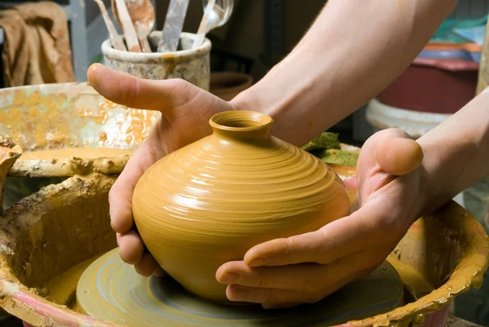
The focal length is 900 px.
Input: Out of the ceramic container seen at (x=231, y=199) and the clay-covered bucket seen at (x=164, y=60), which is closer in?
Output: The ceramic container
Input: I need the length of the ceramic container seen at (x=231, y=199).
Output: 13.6 cm
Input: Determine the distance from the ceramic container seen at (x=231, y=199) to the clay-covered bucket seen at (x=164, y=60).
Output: 52.8 cm
